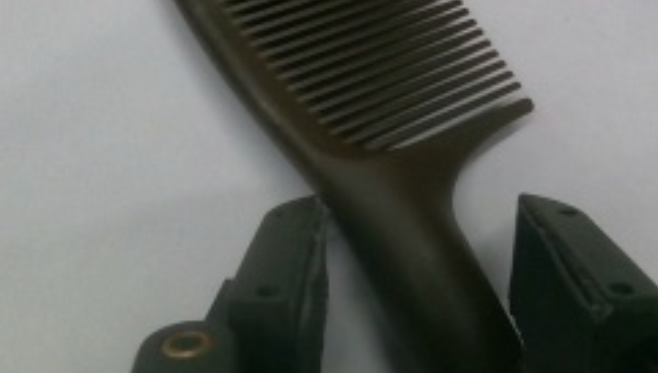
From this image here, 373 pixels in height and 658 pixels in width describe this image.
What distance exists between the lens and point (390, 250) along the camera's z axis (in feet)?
0.292

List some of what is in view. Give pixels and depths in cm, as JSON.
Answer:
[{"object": "dark brown comb", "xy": [357, 56], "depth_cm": 9.7}]

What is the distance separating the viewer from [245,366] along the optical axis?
0.224 feet

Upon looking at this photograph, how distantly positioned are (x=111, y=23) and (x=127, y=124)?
2.1cm

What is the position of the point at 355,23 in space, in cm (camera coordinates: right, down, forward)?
(0.4, -2.7, 9.8)

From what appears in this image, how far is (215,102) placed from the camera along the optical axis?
0.377ft

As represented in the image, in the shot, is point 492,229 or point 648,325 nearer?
point 648,325

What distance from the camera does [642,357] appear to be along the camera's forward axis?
6.7 cm

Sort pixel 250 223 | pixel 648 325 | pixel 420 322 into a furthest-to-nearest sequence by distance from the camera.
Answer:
pixel 250 223
pixel 420 322
pixel 648 325

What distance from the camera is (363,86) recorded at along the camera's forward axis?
9.6cm

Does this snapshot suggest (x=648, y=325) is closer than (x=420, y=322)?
Yes

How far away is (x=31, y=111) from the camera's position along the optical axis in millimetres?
112

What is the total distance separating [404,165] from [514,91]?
0.139 feet

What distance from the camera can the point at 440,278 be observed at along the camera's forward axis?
3.43 inches

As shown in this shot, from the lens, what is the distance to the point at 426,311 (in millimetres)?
86

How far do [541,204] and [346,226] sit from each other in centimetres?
3.0

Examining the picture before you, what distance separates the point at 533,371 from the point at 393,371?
3.1cm

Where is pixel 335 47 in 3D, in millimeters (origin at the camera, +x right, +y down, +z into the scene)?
(1, -22, 96)
